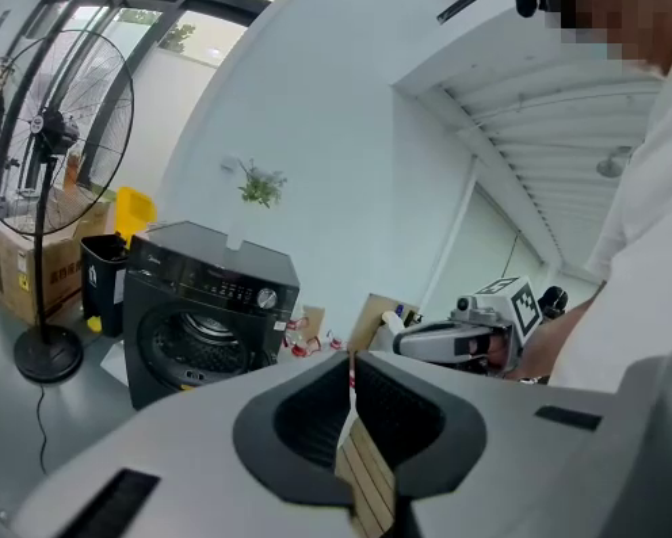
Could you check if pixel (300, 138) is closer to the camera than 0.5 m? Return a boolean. False
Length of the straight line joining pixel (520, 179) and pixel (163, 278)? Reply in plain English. Pixel (163, 278) lies at a distance from pixel (520, 179) of about 3.14 m.
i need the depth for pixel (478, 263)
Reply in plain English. The camera sees pixel (478, 263) at a depth of 2.10 m.
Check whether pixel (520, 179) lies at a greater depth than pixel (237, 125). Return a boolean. True
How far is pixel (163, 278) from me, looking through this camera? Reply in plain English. The z-distance from the camera to pixel (163, 278) is 0.55 m.
